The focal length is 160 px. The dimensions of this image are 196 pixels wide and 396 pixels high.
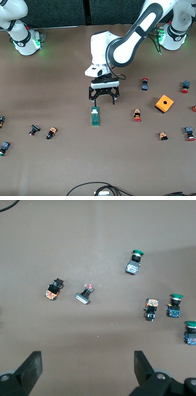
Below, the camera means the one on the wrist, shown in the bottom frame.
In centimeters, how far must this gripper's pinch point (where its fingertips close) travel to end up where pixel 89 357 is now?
44.3

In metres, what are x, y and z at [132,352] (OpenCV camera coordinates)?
(0.125, 0.199, 0.571)

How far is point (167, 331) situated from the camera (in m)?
0.563

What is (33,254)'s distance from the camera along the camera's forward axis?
1.851ft

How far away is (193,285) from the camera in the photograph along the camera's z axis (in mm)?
553

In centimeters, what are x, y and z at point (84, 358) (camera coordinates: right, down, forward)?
(-5.2, 22.3, 57.7)

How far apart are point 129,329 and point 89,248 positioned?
12.61 inches

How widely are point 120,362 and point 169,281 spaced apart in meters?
0.337

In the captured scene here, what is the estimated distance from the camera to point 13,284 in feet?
1.874

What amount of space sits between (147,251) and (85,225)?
23.7 centimetres

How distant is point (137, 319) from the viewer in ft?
1.852

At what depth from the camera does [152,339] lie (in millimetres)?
566

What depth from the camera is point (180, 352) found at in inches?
22.26

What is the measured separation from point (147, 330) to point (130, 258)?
26.3cm

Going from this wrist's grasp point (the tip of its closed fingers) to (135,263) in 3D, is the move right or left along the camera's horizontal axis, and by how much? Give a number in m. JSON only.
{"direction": "right", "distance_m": 0.136}

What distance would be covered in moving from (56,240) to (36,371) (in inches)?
20.04

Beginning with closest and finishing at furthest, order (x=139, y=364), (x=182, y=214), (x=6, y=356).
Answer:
(x=139, y=364) → (x=182, y=214) → (x=6, y=356)

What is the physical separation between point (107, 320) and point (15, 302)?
1.124ft

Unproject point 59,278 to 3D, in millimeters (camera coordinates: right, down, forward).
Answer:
(-137, -71, 566)

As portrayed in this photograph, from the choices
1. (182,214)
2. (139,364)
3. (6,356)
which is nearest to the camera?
(139,364)

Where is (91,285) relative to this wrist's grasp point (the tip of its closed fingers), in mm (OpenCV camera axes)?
(-12, -106, 400)

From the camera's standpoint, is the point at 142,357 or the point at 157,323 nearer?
the point at 142,357

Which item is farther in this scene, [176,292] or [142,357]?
[176,292]

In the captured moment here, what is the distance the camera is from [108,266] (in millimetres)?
558

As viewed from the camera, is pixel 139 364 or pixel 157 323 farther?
pixel 157 323

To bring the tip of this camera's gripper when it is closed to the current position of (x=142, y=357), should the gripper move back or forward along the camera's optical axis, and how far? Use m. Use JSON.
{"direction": "back", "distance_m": 0.032}

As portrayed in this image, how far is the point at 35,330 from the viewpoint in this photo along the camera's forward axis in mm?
578
